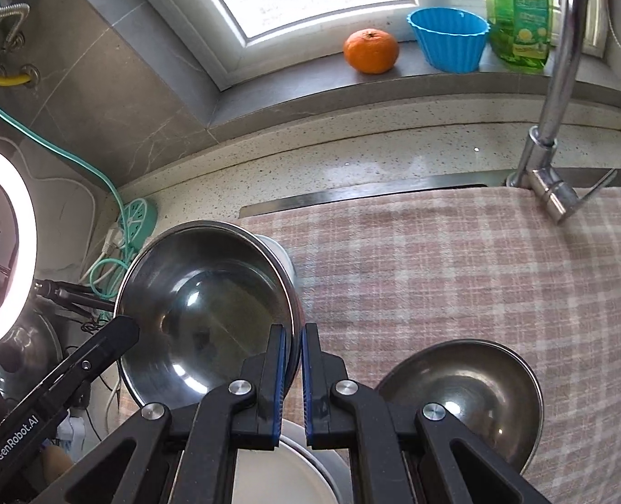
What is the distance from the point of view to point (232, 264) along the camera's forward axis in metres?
0.154

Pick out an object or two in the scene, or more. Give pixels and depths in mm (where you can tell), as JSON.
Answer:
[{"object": "pink checked cloth", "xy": [451, 271], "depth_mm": 254}, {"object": "chrome tap", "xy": [561, 93]}]

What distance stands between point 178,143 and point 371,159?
0.326 metres

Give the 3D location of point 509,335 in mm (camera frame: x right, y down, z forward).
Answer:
(191, 77, 210)

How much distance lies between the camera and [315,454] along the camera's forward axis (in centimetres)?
19.5

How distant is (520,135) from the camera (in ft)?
1.018

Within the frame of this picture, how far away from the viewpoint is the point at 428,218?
0.284 m

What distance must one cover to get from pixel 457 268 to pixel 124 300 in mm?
279

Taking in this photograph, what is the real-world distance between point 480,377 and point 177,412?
7.61 inches

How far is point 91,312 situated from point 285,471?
1.684 ft

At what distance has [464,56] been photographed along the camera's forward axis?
0.829 feet

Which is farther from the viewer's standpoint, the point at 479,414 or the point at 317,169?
the point at 317,169

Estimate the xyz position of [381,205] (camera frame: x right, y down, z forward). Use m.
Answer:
(0.080, -0.052, 0.306)

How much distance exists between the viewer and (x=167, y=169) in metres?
0.474

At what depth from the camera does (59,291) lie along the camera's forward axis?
0.321m

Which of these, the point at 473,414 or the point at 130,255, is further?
the point at 130,255

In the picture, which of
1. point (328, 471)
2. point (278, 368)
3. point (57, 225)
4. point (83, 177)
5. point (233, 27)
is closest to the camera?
point (278, 368)

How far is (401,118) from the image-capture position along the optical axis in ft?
1.187
